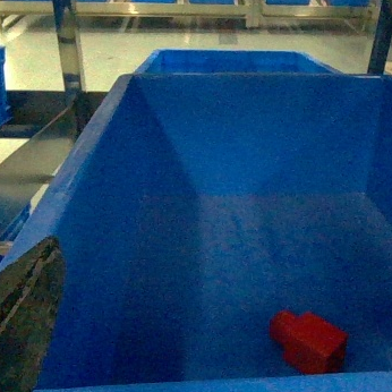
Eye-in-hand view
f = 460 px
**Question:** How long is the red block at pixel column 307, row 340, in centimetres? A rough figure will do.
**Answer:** 6 cm.

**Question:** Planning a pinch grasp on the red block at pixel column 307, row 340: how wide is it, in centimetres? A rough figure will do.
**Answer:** 4 cm.

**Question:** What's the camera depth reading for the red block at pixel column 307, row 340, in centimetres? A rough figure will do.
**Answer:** 34 cm.

